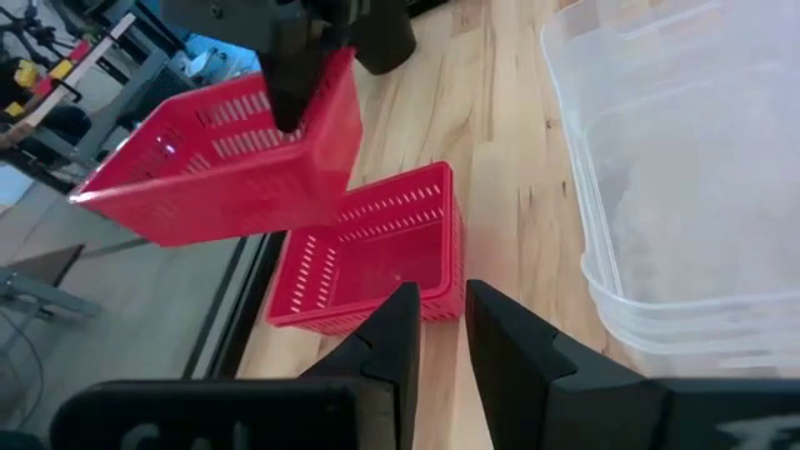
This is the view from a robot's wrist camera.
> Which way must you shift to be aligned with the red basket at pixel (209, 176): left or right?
Left
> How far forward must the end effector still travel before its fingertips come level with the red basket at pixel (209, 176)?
9.1 centimeters
